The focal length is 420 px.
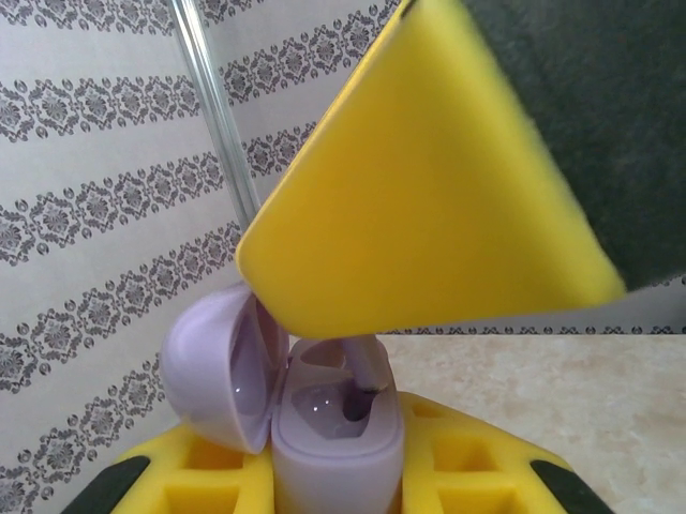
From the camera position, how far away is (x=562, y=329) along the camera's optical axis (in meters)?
0.67

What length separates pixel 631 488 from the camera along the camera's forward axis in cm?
36.6

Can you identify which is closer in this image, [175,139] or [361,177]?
[361,177]

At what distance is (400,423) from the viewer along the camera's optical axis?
6.3 centimetres

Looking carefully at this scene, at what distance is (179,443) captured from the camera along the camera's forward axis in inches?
2.60

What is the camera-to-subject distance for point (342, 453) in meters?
0.06

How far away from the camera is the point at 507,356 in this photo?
23.07 inches

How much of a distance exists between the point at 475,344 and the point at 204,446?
62.1cm

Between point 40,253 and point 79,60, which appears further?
point 79,60

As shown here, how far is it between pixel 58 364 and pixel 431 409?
58.1cm

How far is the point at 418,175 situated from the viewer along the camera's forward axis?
0.04 meters

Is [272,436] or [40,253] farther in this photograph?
[40,253]

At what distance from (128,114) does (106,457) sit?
0.49m

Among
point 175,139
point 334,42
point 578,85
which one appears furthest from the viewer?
point 175,139

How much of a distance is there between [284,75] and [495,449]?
732 millimetres

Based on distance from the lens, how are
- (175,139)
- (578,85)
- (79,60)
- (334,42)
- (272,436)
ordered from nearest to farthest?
1. (578,85)
2. (272,436)
3. (79,60)
4. (334,42)
5. (175,139)

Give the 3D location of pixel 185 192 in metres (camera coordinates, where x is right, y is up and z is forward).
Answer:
(-0.256, 0.117, 0.720)

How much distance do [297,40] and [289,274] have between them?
71.7cm

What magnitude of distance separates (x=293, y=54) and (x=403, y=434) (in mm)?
724

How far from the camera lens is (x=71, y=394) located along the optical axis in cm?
53.0

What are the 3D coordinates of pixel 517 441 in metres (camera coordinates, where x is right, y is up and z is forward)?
(0.029, -0.029, 0.066)

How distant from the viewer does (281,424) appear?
0.06m

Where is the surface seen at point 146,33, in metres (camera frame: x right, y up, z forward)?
(-0.306, 0.366, 0.673)
